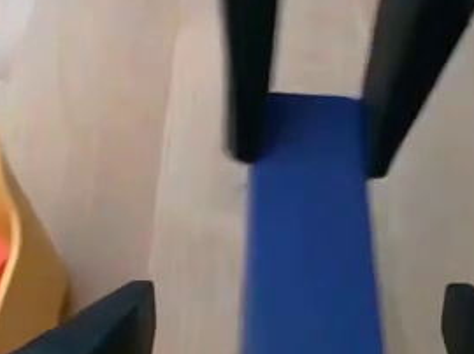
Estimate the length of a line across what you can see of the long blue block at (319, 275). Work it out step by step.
Actual size ≈ 2.3 cm
Edge pixels: (246, 275), (374, 275)
Apparent size = 374 - 246 = 128 px
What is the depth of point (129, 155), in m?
0.26
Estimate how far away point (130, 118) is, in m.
0.28
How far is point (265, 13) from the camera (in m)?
0.11
